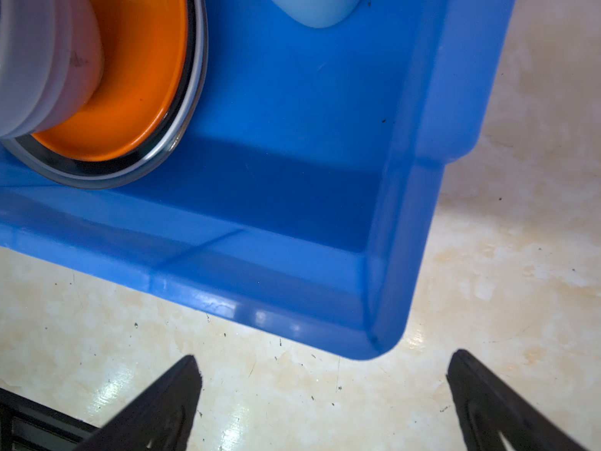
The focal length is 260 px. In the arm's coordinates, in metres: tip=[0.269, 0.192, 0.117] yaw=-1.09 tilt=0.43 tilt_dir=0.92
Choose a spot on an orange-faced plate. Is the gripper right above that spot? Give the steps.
Orange-faced plate: at (141, 26)
Going straight down, the gripper lands at: (326, 352)
Offset right in the image ≈ -0.130 m
Offset up in the image ≈ 0.159 m
Image right, in the arm's axes = (cos(yaw), sin(yaw)) = (cos(-1.09), sin(-1.09)) = (0.462, -0.887)
Image up, in the arm's axes = (-sin(yaw), cos(yaw)) = (0.887, 0.462)
Move = offset right · image right + offset up · image up = -0.130 · (0.462, -0.887) + 0.159 · (0.887, 0.462) = (0.081, 0.189) m
New position = tip + move = (0.269, 0.192) + (0.081, 0.189) = (0.350, 0.381) m
Distance to move = √(0.081² + 0.189²) = 0.206 m
Lined up (within 0.02 m)? 0.206 ≥ 0.02, so no
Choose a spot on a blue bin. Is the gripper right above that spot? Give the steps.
Blue bin: at (274, 227)
Going straight down, the gripper lands at: (326, 352)
Offset right in the image ≈ -0.058 m
Offset up in the image ≈ 0.035 m
Image right, in the arm's axes = (cos(yaw), sin(yaw)) = (cos(-1.09), sin(-1.09)) = (0.462, -0.887)
Image up, in the arm's axes = (-sin(yaw), cos(yaw)) = (0.887, 0.462)
Move = offset right · image right + offset up · image up = -0.058 · (0.462, -0.887) + 0.035 · (0.887, 0.462) = (0.004, 0.068) m
New position = tip + move = (0.269, 0.192) + (0.004, 0.068) = (0.273, 0.260) m
Distance to move = √(0.004² + 0.068²) = 0.068 m
Lined up (within 0.02 m)? 0.068 ≥ 0.02, so no
